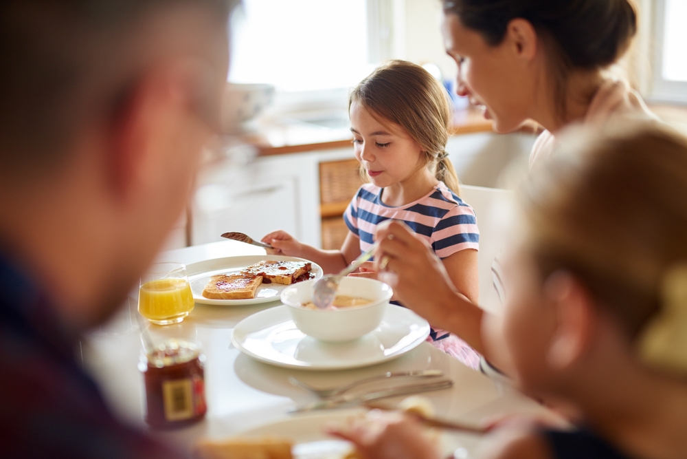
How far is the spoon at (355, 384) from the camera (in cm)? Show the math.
Opposite edges: (290, 383), (442, 374)
True size parallel to the image plane ≈ 23.2 cm
Apparent size = √((442 - 290)² + (383 - 374)²) = 152 px
Focal length ≈ 660 px
Distance = focal length · true size / apparent size = 660 · 23.2 / 152 = 100.7 cm
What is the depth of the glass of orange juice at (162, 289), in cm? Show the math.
Opposite edges: (166, 262), (166, 324)
True size parallel to the image plane ≈ 12.2 cm
Apparent size = 324 - 262 = 62 px
Distance = focal length · true size / apparent size = 660 · 12.2 / 62 = 129.9 cm
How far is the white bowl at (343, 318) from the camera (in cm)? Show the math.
Opposite edges: (282, 302), (392, 292)
True size parallel to the image plane ≈ 19.0 cm
Apparent size = √((392 - 282)² + (302 - 292)²) = 110 px
Distance = focal length · true size / apparent size = 660 · 19.0 / 110 = 114.0 cm
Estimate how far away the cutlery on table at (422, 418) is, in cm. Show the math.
Opposite edges: (365, 404), (486, 431)
True size parallel to the image plane ≈ 14.8 cm
Apparent size = √((486 - 365)² + (431 - 404)²) = 124 px
Distance = focal length · true size / apparent size = 660 · 14.8 / 124 = 78.8 cm
